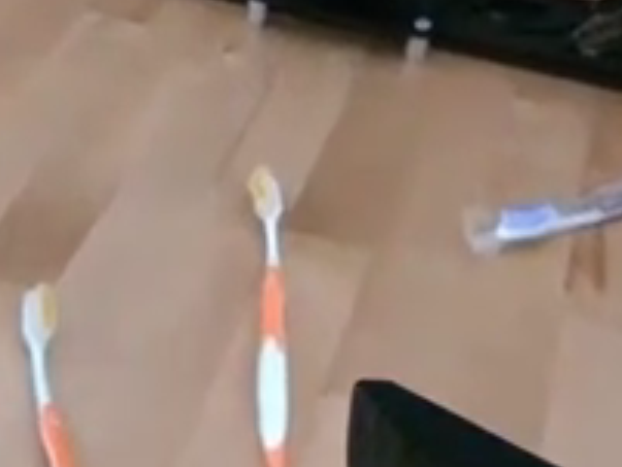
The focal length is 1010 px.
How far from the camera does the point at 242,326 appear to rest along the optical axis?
498 millimetres

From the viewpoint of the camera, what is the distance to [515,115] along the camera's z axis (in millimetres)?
660

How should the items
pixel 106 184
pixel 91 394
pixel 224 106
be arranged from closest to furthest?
pixel 91 394 → pixel 106 184 → pixel 224 106

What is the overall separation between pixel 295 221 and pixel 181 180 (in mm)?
68

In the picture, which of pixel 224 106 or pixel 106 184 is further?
pixel 224 106

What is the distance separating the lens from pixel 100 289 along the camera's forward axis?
49.8cm

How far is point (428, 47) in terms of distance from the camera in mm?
700

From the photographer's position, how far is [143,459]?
43.2 centimetres

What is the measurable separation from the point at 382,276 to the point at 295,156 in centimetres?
10.1

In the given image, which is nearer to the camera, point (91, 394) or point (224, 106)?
point (91, 394)

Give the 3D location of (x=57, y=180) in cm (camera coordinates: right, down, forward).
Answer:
(-14.3, -3.0, 55.1)

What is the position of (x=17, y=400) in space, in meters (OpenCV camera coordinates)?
(-0.133, 0.076, 0.440)

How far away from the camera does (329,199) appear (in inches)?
22.66

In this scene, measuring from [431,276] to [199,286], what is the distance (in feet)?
0.395

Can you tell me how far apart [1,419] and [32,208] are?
14.2 cm

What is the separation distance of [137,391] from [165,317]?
4.9 cm

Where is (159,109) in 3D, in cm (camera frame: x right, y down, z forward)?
(-9.4, -7.6, 61.3)

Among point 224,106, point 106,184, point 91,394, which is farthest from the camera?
point 224,106

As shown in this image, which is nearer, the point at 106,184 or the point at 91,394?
the point at 91,394

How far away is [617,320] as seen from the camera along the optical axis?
54.3 centimetres

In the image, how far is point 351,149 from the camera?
0.611m

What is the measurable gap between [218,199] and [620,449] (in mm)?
230

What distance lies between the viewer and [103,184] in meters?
0.555
